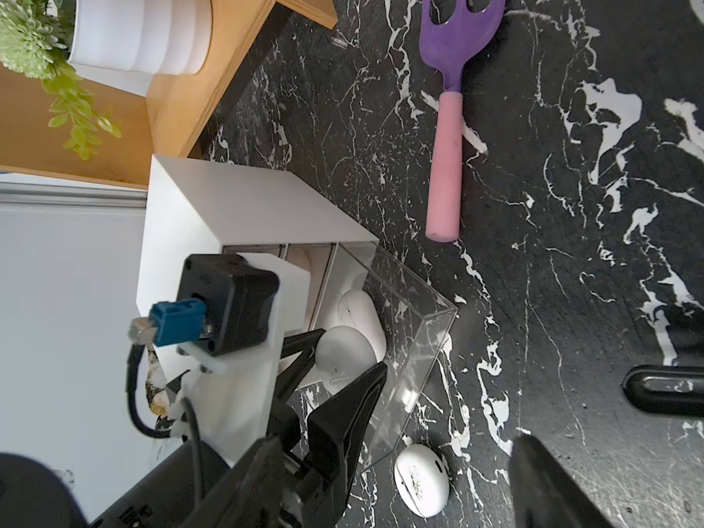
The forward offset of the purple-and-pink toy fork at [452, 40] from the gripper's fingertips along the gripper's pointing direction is 10.0in.
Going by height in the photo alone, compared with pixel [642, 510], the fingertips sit higher.
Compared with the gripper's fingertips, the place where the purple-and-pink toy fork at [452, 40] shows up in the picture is higher.
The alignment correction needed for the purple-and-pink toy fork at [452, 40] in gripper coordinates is 1.6in right and 3.5in up.
